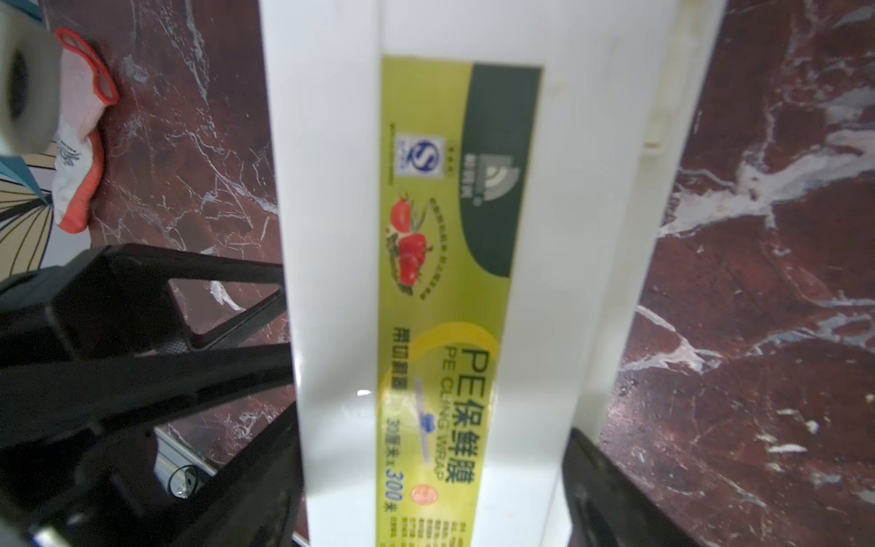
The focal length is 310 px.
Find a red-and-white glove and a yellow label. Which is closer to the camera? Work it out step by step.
Red-and-white glove: pixel (80, 156), depth: about 30.0 cm
Yellow label: pixel (440, 283), depth: about 7.3 cm
Comparison: 7.3 < 30.0
Closer: yellow label
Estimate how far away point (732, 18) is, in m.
0.113
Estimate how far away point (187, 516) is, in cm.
6.8
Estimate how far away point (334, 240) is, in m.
0.071
